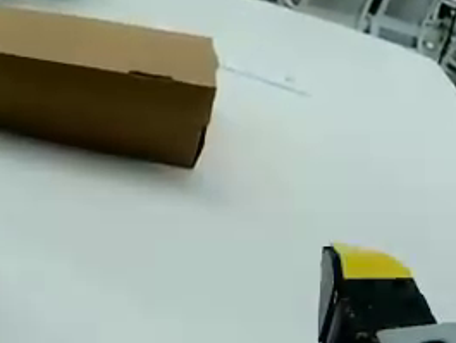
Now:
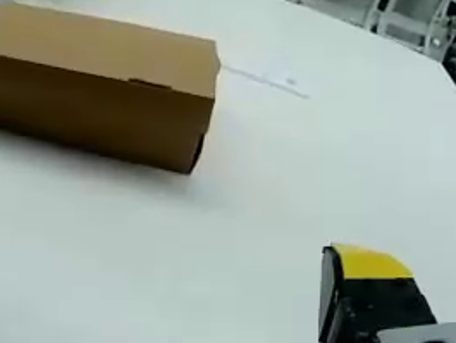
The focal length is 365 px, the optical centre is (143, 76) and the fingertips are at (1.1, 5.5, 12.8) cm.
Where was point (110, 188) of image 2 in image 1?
[112, 185]
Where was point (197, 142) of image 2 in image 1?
[199, 135]
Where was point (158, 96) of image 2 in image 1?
[159, 88]
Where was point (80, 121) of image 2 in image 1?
[80, 118]
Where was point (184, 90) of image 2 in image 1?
[185, 80]
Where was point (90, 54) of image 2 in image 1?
[89, 49]
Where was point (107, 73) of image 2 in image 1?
[107, 66]
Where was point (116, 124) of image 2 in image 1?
[117, 120]
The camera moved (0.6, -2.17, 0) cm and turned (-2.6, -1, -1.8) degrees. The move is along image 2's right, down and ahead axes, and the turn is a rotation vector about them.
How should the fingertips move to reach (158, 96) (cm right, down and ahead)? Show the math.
Match in image 1: (159, 88)
Lens distortion: small
Corrected for the turn = (159, 88) rotated by (2.6, 1, 1.8) degrees = (165, 72)
Shift in y = 72 - 96 = -24 px
Pixels from centre = 72 - 76 = -4 px
Depth = (focal length × move down - pixels from centre × move ahead) / shift = (365 × (-2.17) - (-4) × 0) / (-24) = (-792.05 - 0) / (-24) = -792.05 / (-24) = 33.0 cm
Right of the camera = (x - centre x) × depth / focal length = (158 - 143) × 33.0 / 365 = 1.4 cm
Down from the camera = (y - centre y) × depth / focal length = (96 - 76) × 33.0 / 365 = 1.8 cm
From the fingertips = (right, down, depth) - fingertips = (1.4, 1.8, 33.0) - (1.1, 5.5, 12.8) = (0.3, -3.7, 20.2) cm
Between the fingers? no
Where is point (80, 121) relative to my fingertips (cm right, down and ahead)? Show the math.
Match in image 1: (80, 118)
Lens distortion: small
Corrected for the turn = (80, 118) rotated by (2.6, 1, 1.8) degrees = (86, 99)
Shift in y = 99 - 121 = -22 px
Pixels from centre = 99 - 76 = 23 px
Depth = (focal length × move down - pixels from centre × move ahead) / shift = (365 × (-2.17) - 23 × 0) / (-22) = (-792.05 - 0) / (-22) = -792.05 / (-22) = 36.0 cm
Right of the camera ≈ -6.4 cm
Down from the camera ≈ 4.5 cm
From the fingertips = (right, down, depth) - fingertips = (-6.4, 4.5, 36.0) - (1.1, 5.5, 12.8) = (-7.5, -1.0, 23.2) cm
Between the fingers? no
